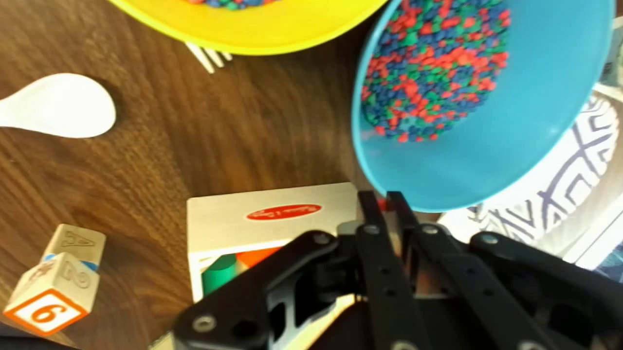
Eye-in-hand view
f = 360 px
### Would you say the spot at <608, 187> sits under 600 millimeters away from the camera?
Yes.

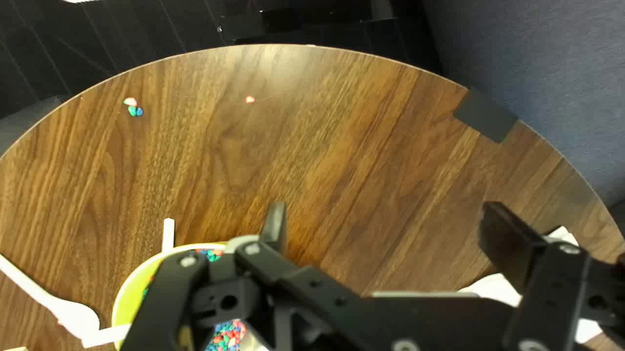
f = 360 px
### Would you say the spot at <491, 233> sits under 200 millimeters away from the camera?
Yes.

